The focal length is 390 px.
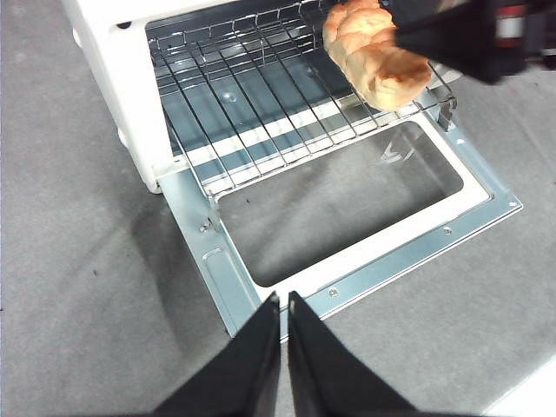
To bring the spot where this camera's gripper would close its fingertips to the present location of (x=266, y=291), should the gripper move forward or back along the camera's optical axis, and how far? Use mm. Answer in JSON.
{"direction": "forward", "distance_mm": 183}

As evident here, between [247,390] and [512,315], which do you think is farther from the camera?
[512,315]

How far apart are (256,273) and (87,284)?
14.0cm

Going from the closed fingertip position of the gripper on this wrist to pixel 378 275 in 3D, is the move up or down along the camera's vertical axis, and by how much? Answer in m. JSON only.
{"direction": "down", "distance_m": 0.025}

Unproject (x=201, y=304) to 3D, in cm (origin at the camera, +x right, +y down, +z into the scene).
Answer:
(-7.0, 8.0, 33.2)

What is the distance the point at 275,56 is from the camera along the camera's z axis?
434mm

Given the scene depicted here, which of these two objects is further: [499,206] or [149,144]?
[499,206]

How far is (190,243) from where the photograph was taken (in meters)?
0.312

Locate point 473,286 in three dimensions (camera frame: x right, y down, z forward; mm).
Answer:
(177, 73, 373)

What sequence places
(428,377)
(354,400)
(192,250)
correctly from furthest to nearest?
1. (428,377)
2. (192,250)
3. (354,400)

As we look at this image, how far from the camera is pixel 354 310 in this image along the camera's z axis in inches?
13.70

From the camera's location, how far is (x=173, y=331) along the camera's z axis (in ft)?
1.047

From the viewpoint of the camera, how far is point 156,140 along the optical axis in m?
0.281

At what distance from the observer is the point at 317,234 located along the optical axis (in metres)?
0.376

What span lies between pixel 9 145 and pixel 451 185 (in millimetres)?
440

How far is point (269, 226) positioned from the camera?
1.222 feet

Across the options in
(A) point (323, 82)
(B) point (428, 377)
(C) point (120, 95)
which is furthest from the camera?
(A) point (323, 82)

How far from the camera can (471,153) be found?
0.415 metres

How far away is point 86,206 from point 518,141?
470 mm

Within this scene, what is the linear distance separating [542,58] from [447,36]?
6.1cm

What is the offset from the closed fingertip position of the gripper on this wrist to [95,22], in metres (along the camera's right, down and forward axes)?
(-0.090, -0.118, 0.063)

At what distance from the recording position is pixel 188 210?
0.324 meters

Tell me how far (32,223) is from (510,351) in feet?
1.419

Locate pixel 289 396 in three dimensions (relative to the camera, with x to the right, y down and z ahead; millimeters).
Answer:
(4, 150, 316)

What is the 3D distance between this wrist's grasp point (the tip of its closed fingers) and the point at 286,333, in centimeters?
13.5

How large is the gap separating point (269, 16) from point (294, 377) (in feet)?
1.421

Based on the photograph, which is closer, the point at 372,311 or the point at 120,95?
the point at 120,95
